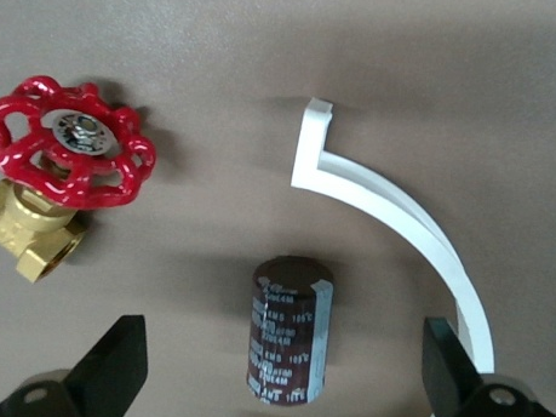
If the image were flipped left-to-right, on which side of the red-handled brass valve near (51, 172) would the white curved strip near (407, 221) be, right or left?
Left

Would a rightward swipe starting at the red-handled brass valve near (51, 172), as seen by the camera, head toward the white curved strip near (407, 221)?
Yes

